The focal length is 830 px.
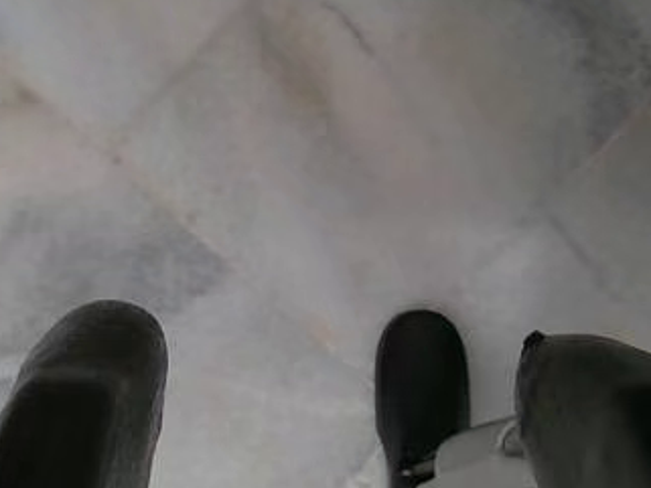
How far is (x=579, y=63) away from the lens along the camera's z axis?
2.189 ft

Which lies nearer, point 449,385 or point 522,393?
point 522,393

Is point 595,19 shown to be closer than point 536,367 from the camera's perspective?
No

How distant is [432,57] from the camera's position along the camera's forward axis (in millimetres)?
667

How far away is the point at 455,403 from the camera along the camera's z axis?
63.4cm

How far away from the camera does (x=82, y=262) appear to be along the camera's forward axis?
2.168 ft

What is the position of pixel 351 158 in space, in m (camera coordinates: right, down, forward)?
(0.020, -0.068, 0.663)

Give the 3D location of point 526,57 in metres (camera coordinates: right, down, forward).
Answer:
(0.159, -0.148, 0.667)

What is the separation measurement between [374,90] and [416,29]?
59 millimetres

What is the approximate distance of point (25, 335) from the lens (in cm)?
66.0

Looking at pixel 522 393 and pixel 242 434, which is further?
pixel 242 434

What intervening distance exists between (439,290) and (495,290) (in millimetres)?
44

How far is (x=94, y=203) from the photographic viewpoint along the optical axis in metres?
0.662

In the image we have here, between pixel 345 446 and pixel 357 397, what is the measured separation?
0.132 feet

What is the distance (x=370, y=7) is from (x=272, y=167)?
15.1cm

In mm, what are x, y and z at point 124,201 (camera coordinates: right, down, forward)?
(-164, -35, 662)

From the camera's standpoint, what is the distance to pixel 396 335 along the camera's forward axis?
0.648 m

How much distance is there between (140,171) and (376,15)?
0.228 meters

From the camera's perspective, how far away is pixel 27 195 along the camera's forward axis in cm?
66.3

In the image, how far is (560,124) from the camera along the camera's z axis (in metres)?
0.665

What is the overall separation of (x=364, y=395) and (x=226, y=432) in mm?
115
